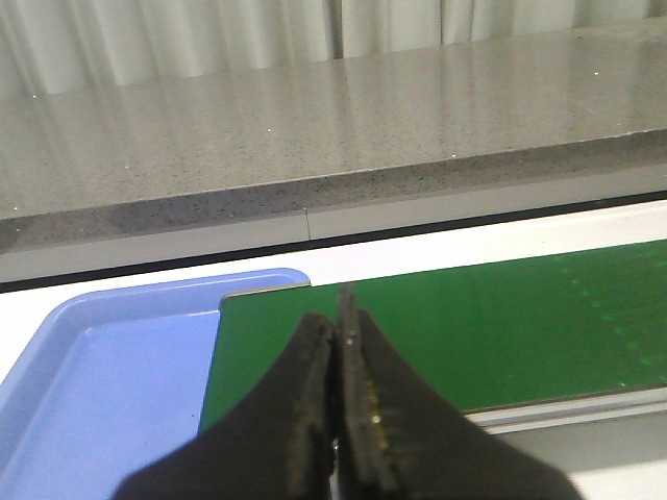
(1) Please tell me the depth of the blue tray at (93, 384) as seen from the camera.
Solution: 45.8cm
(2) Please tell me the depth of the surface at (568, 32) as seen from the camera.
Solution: 109.4cm
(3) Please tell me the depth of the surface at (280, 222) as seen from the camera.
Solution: 60.8cm
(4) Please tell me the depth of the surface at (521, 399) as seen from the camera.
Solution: 31.2cm
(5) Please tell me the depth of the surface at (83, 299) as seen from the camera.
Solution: 52.2cm
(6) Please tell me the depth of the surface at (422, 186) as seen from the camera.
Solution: 59.8cm
